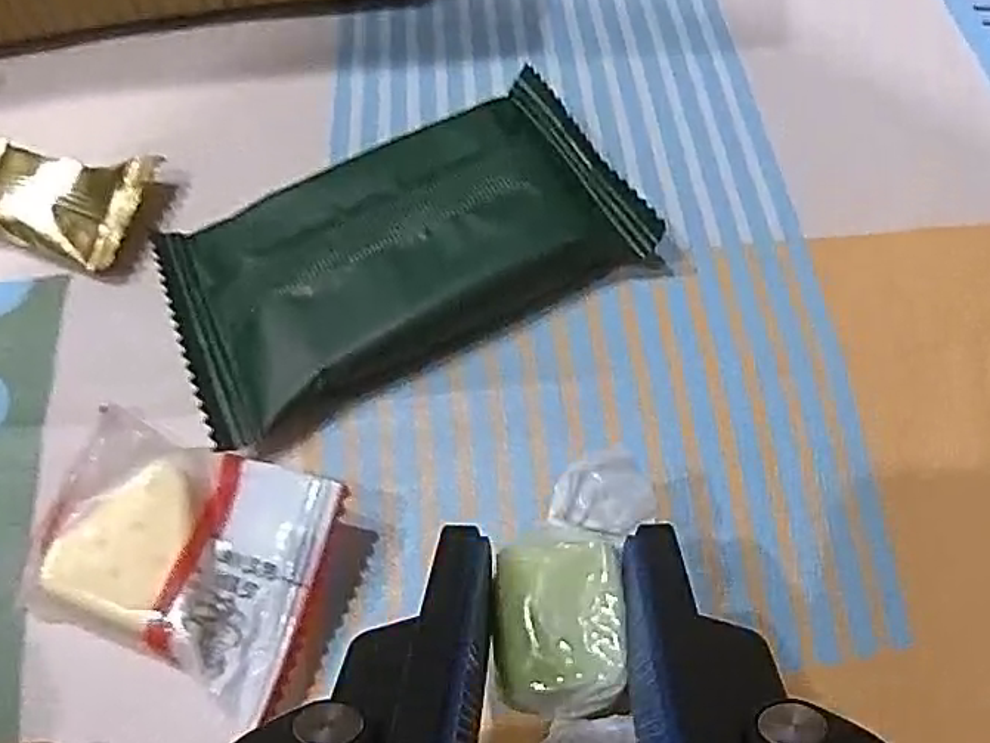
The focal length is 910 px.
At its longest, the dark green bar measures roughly 3.6 inches.
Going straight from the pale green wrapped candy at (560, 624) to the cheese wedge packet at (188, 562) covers 2.7 inches.
